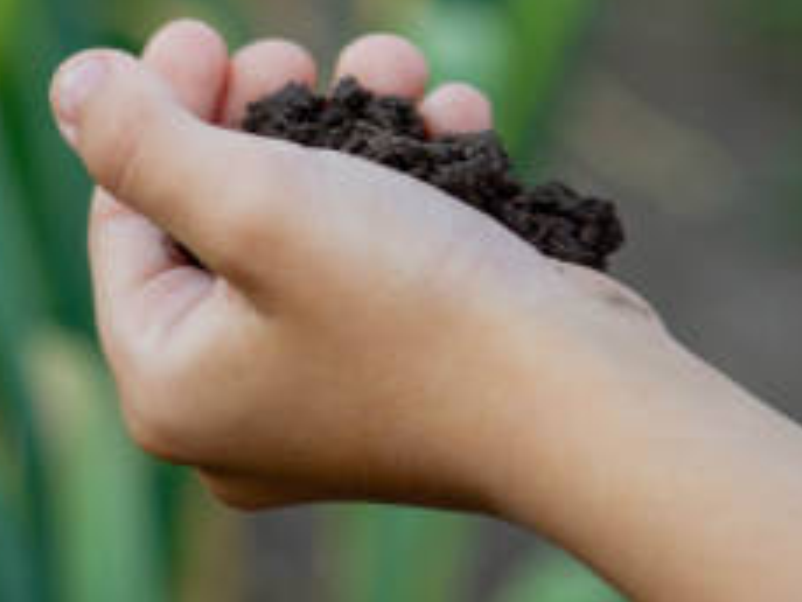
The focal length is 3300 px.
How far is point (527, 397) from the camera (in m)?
0.432
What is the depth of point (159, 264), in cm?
50.4
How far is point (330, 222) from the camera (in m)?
0.451
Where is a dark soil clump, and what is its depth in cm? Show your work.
Location: (443, 166)
Endpoints: (267, 96), (621, 243)
Apparent span = √((621 - 267)² + (243 - 96)²) = 383 px
Physical span ≈ 5.8 cm
Depth = focal length · physical span / apparent span = 3300 · 5.8 / 383 = 50.0 cm
